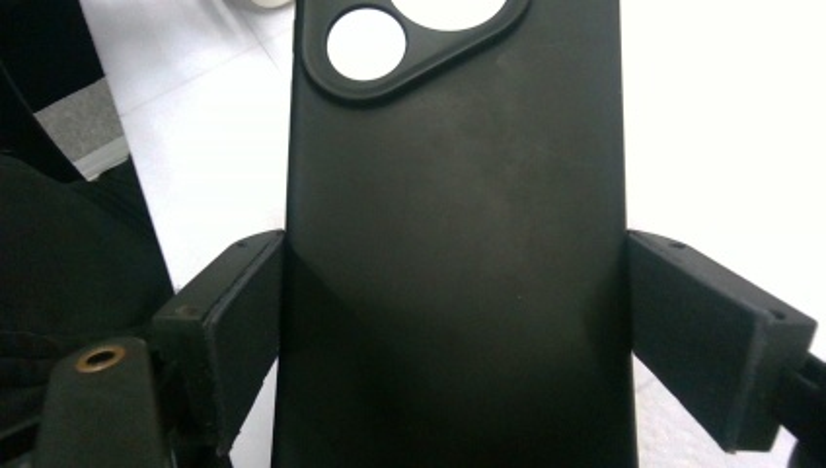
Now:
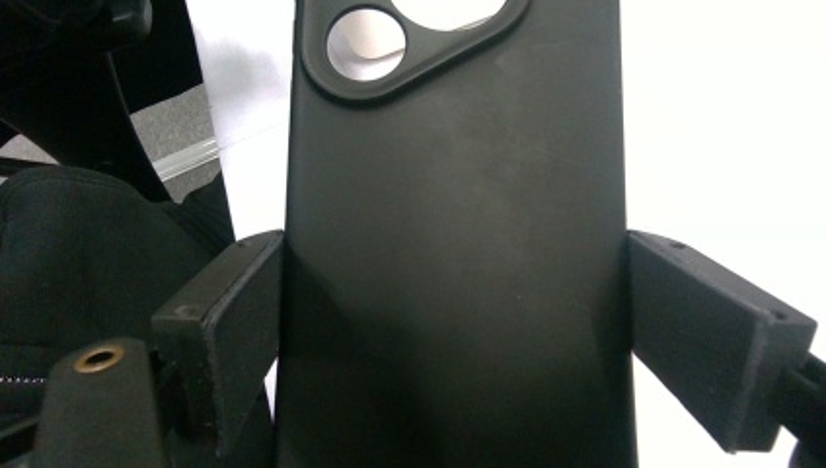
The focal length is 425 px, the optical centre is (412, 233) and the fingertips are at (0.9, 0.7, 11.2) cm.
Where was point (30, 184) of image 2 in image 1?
out of view
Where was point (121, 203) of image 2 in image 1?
[25, 180]
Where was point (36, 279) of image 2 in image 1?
out of view
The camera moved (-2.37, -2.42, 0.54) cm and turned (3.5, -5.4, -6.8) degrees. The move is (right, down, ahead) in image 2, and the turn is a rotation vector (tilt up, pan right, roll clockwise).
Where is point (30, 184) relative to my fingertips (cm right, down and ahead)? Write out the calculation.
Same point in image 1: out of view, so can't triangulate
Depth by eye ≈ 23.1 cm
Right of the camera ≈ -21.0 cm
Down from the camera ≈ -2.7 cm
From the fingertips = (right, down, depth) - fingertips = (-21.0, -2.7, 23.1) - (0.9, 0.7, 11.2) = (-21.9, -3.4, 11.9) cm
Between the fingers? no
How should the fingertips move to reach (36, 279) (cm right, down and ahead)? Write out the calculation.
Same point in image 1: out of view, so can't triangulate
Depth by eye ≈ 19.1 cm
Right of the camera ≈ -17.1 cm
Down from the camera ≈ 2.1 cm
From the fingertips = (right, down, depth) - fingertips = (-17.1, 2.1, 19.1) - (0.9, 0.7, 11.2) = (-18.0, 1.4, 7.9) cm
Between the fingers? no
